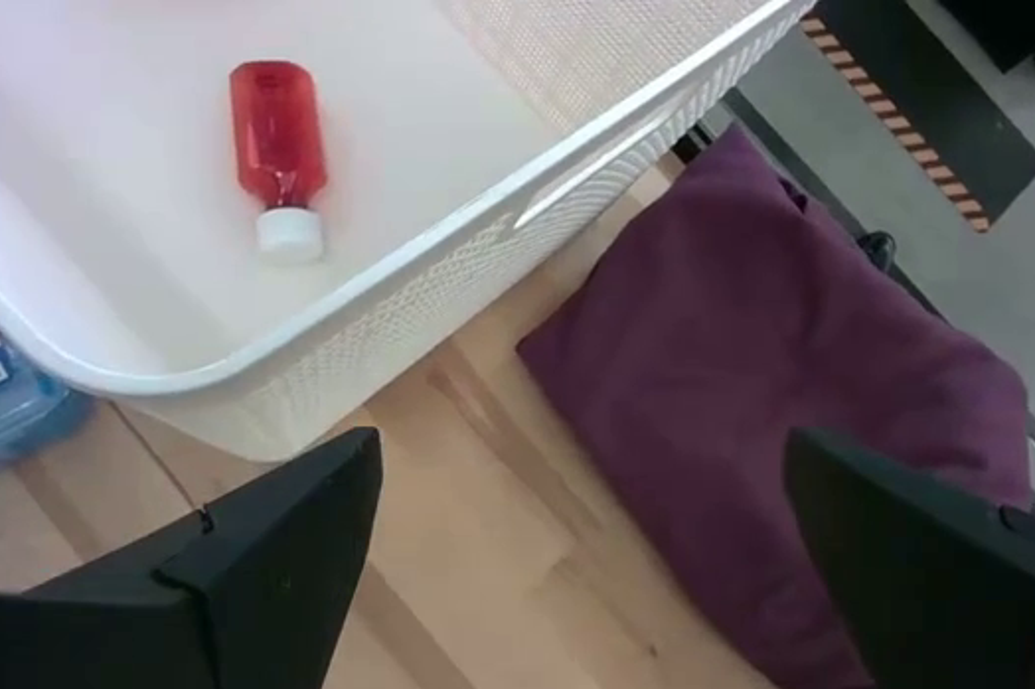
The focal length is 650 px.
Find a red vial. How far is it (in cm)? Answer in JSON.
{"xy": [281, 174], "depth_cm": 31.8}
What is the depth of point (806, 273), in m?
0.321
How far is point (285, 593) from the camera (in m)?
0.072
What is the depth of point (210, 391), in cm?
11.1
